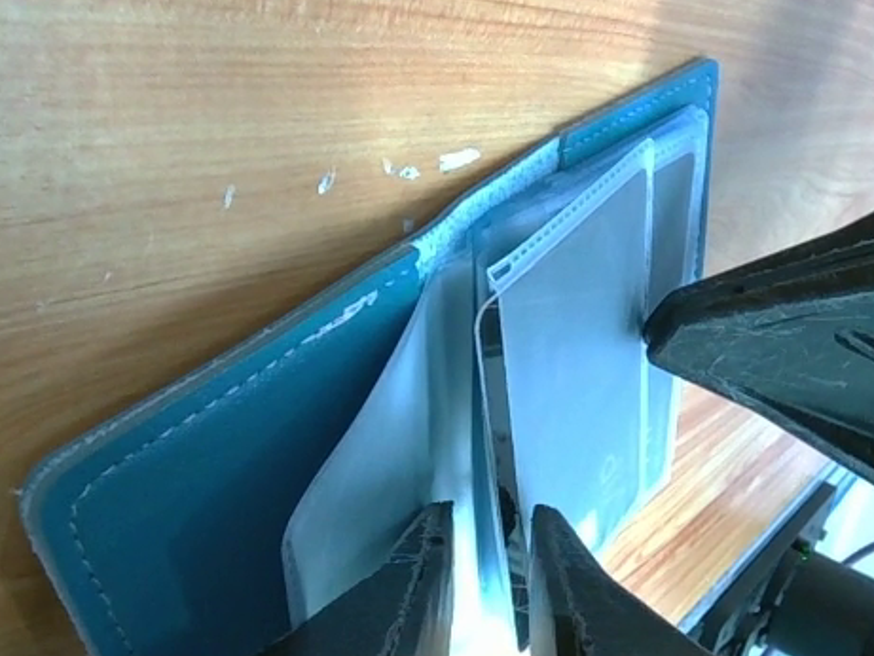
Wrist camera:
Operator: What's the horizontal offset of the card holder at pixel <177, 528> from the tool tip in this view in m?
Robot: left 0.038m
